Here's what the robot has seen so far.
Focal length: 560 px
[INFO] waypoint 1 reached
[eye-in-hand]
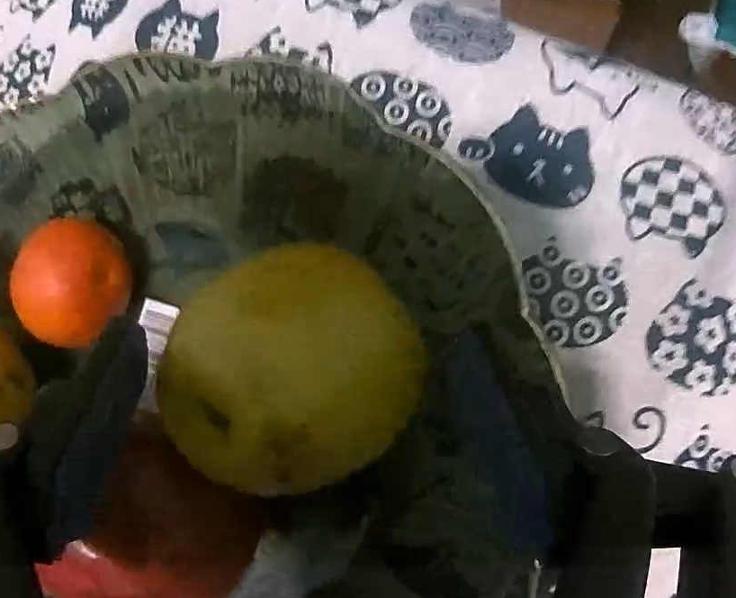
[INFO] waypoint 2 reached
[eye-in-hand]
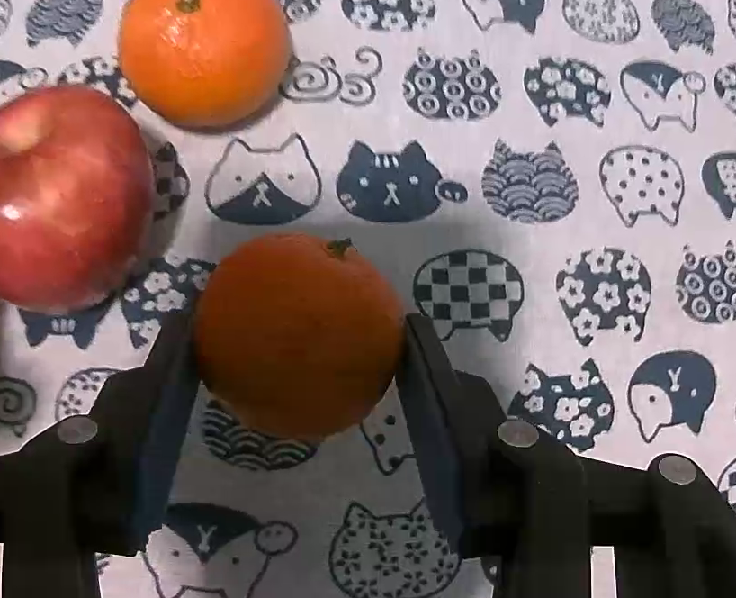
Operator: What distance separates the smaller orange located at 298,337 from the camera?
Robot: That's 4.0 inches.
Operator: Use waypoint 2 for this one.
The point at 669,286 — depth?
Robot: It's about 7.9 inches away.
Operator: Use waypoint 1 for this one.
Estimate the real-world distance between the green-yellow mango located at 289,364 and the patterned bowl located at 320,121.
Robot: My estimate is 4.3 inches.
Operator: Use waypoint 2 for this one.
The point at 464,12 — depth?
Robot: It's about 8.6 inches away.
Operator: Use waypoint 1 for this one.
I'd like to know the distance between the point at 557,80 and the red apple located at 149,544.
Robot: It's about 7.6 inches.
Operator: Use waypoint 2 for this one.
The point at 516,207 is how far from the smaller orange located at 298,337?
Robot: Around 5.2 inches, point to point.
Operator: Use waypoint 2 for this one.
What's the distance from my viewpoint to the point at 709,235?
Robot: About 8.1 inches.
